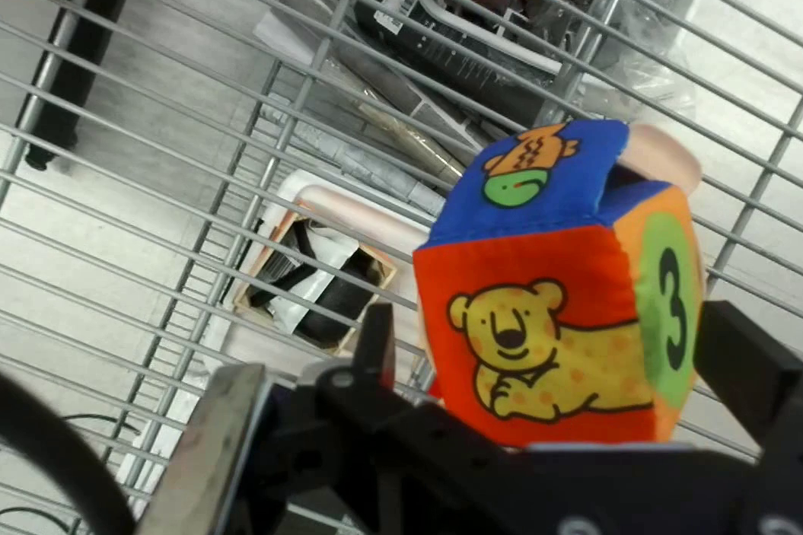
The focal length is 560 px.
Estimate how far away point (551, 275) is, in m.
0.175
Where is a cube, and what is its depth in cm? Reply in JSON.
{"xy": [543, 294], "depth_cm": 17.8}
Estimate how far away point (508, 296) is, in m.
0.186
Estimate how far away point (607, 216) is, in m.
0.167
